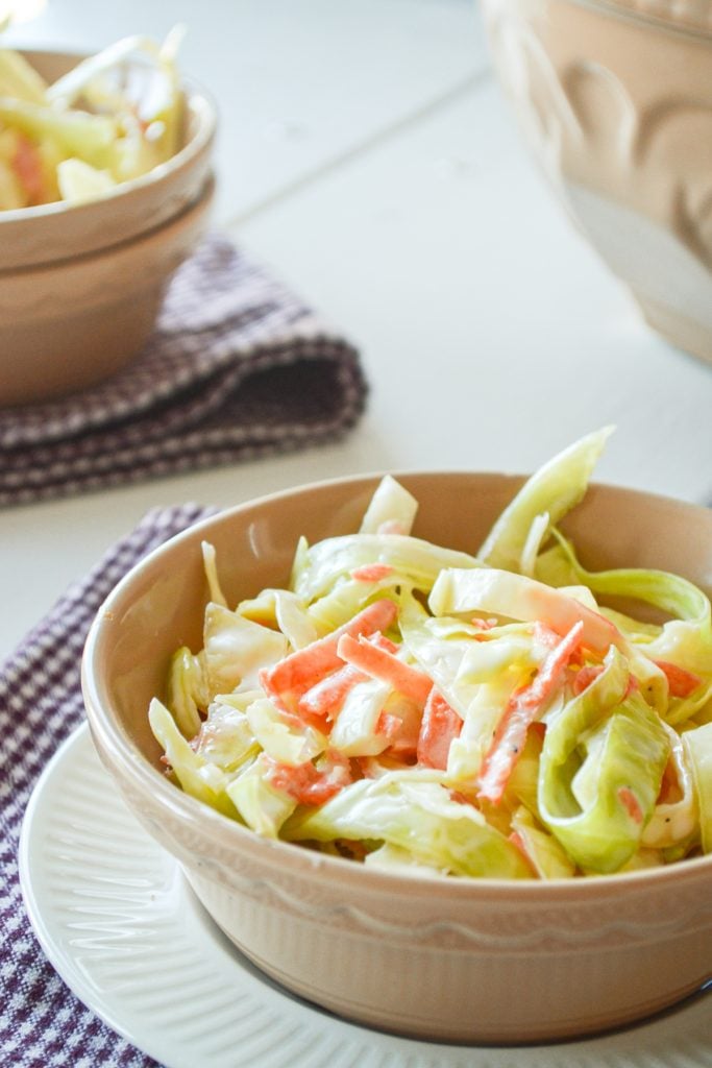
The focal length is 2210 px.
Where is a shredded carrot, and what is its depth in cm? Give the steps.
Location: (524, 718)
Endpoints: (480, 797), (580, 620)
Span in pixels = √((580 - 480)² + (797 - 620)²) = 203 px
Real span ≈ 4.0 cm
Depth = focal length · real span / span in pixels = 2210 · 4.0 / 203 = 43.5 cm
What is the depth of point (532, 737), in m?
0.436
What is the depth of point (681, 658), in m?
0.466
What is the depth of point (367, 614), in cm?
47.4
